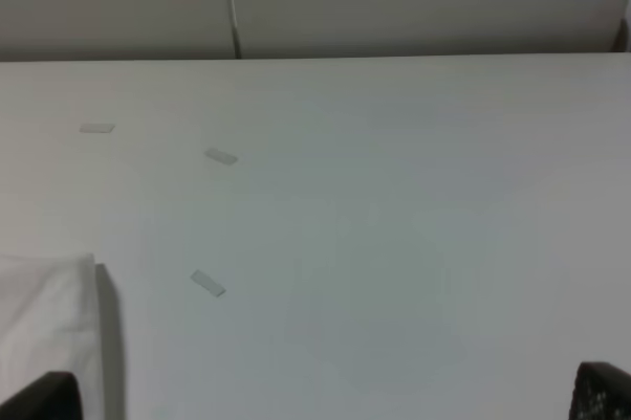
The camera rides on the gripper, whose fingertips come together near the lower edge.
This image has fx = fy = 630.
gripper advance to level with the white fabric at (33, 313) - 25.8 cm
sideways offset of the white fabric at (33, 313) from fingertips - left 17.1 cm
